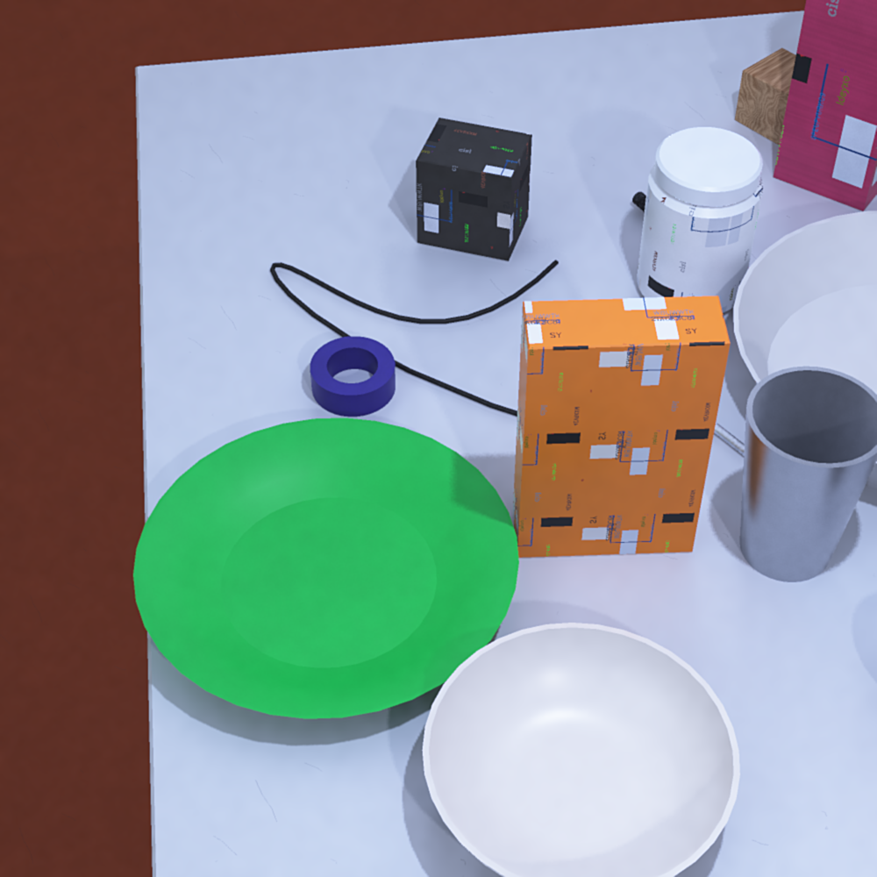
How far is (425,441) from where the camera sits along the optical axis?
0.918 meters

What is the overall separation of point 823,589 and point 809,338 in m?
0.202

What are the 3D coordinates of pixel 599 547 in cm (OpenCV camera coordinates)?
(9.1, 6.2, 88.4)

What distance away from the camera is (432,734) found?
0.767m

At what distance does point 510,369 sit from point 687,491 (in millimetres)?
183

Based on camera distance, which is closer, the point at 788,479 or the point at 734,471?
the point at 788,479

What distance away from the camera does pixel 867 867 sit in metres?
0.756

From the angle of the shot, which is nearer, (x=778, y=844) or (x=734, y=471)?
(x=778, y=844)

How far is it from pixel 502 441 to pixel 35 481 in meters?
1.045

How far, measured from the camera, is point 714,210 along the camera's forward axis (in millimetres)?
958

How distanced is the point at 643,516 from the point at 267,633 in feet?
0.711

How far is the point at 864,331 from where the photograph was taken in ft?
3.316

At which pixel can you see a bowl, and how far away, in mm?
(581,755), 795 mm

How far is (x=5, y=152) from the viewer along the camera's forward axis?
2305 millimetres

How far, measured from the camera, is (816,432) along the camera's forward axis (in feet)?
2.835

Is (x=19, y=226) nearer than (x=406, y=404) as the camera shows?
No

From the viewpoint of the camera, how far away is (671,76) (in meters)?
1.217

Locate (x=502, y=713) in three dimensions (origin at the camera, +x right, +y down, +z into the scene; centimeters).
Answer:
(3.3, 14.2, 80.4)
